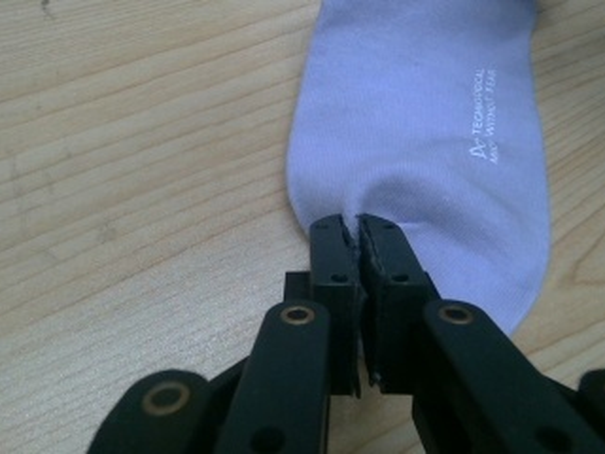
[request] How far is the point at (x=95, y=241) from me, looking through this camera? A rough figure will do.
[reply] 12 centimetres
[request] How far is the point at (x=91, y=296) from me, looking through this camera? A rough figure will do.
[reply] 11 centimetres
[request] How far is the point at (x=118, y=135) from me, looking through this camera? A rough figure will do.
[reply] 13 centimetres
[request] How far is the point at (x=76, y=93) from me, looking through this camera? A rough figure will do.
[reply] 14 centimetres
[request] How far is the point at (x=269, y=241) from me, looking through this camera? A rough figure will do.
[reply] 12 centimetres
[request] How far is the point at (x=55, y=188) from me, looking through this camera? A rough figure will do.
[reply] 12 centimetres
